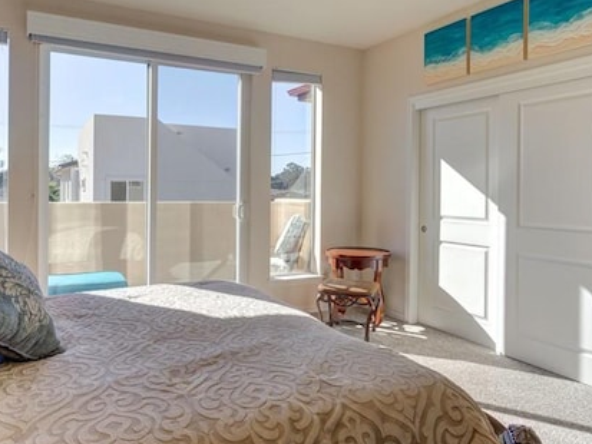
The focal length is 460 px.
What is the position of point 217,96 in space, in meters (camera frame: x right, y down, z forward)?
(-0.71, -1.12, 3.98)

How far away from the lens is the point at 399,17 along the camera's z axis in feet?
12.3

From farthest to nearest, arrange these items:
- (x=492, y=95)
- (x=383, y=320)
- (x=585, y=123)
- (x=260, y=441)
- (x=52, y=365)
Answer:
1. (x=383, y=320)
2. (x=492, y=95)
3. (x=585, y=123)
4. (x=52, y=365)
5. (x=260, y=441)

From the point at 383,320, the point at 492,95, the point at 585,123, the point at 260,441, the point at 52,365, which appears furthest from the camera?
the point at 383,320

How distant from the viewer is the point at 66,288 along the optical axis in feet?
11.0

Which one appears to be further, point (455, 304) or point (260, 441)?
point (455, 304)

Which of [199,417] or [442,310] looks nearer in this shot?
[199,417]

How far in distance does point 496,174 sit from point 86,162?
3.13 meters

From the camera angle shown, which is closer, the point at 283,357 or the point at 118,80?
the point at 283,357

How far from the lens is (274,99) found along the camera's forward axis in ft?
13.9

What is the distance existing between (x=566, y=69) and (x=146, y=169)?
3.13 metres

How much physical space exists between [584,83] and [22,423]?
131 inches

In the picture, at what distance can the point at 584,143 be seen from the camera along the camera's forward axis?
2943 millimetres

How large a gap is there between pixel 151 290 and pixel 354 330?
218cm

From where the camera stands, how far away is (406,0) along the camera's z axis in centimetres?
339

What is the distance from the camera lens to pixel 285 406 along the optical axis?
105 cm

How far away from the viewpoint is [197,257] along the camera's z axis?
4.00 meters

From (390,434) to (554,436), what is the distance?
1.73 m

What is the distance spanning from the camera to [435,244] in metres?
4.10

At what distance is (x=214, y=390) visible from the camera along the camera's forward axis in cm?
110

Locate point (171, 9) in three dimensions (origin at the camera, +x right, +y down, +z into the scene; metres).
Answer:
(-1.00, -1.70, 3.51)

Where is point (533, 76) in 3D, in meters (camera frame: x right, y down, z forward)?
(1.62, -1.00, 3.13)

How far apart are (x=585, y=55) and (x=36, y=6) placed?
12.2ft
